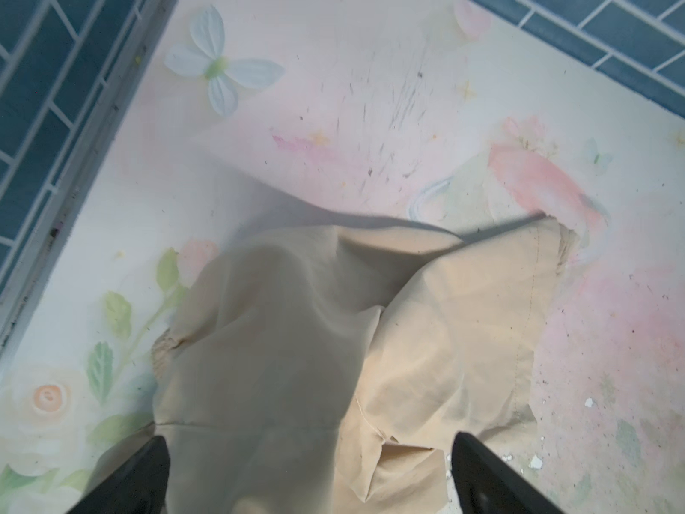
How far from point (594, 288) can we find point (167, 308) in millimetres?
500

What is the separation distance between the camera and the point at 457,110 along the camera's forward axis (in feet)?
1.271

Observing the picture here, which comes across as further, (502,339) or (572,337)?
(572,337)

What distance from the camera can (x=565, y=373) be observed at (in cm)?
36.6

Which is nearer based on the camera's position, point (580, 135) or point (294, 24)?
point (294, 24)

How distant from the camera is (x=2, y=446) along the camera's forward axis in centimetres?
19.3

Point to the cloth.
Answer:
(309, 356)

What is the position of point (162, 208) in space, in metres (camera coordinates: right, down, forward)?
(-0.176, -0.044, 0.264)

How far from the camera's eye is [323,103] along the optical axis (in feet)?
1.097

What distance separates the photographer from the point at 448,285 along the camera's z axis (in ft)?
1.069

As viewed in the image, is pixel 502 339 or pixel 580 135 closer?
pixel 502 339

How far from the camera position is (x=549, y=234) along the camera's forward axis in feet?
1.199

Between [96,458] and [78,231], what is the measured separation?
0.615 feet

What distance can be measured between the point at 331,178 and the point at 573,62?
15.51 inches

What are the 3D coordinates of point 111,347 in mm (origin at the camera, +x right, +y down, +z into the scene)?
(-207, 74, 229)

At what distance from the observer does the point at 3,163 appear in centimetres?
22.8

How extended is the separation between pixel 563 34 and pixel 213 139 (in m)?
0.469

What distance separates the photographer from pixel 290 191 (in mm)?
304
